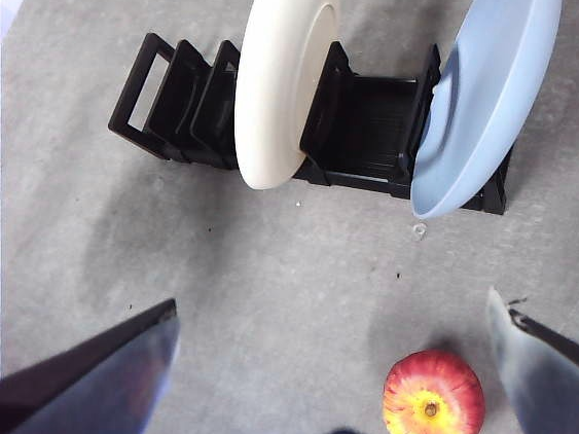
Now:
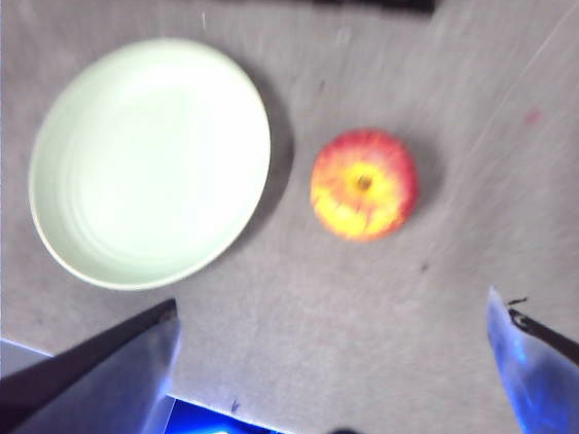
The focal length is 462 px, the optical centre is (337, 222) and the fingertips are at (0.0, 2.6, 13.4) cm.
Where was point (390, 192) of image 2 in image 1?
[456, 425]
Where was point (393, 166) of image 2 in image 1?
[459, 399]
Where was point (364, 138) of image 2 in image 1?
[431, 366]
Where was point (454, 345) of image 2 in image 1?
out of view
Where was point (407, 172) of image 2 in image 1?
[472, 405]
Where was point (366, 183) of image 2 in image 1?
[433, 407]
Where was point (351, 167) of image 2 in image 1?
[418, 394]
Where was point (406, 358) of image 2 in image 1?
out of view
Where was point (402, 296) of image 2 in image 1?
out of view
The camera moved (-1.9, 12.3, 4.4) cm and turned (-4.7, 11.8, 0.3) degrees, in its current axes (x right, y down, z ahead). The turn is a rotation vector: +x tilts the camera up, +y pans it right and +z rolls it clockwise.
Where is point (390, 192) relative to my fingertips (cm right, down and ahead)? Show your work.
Match in image 1: (456, 425)
Lens distortion: small
Without the rotation = (456, 425) rotated by (4.7, -11.8, -0.3) degrees = (357, 376)
Shift in y = 376 - 192 = 184 px
Pixels from centre = 376 - 222 = 154 px
Depth = (focal length × move down - pixels from centre × move ahead) / shift = (462 × 12.3 - 154 × 4.4) / 184 = (5682.6 - 677.6) / 184 = 5005 / 184 = 27.2 cm
Right of the camera = (x - centre x) × depth / focal length = (390 - 337) × 27.2 / 462 = 3.1 cm
Down from the camera = (y - centre y) × depth / focal length = (192 - 222) × 27.2 / 462 = -1.8 cm
From the fingertips = (right, down, depth) - fingertips = (3.1, -1.8, 27.2) - (0.0, 2.6, 13.4) = (3.1, -4.4, 13.8) cm
Between the fingers? no
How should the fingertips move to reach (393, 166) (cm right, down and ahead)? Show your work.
Match in image 1: (459, 399)
Lens distortion: small
Without the rotation = (459, 399) rotated by (4.7, -11.8, -0.3) degrees = (360, 352)
Shift in y = 352 - 166 = 186 px
Pixels from centre = 352 - 222 = 130 px
Depth = (focal length × move down - pixels from centre × move ahead) / shift = (462 × 12.3 - 130 × 4.4) / 186 = (5682.6 - 572) / 186 = 5110.6 / 186 = 27.5 cm
Right of the camera = (x - centre x) × depth / focal length = (393 - 337) × 27.5 / 462 = 3.3 cm
Down from the camera = (y - centre y) × depth / focal length = (166 - 222) × 27.5 / 462 = -3.3 cm
From the fingertips = (right, down, depth) - fingertips = (3.3, -3.3, 27.5) - (0.0, 2.6, 13.4) = (3.3, -5.9, 14.1) cm
Between the fingers? no
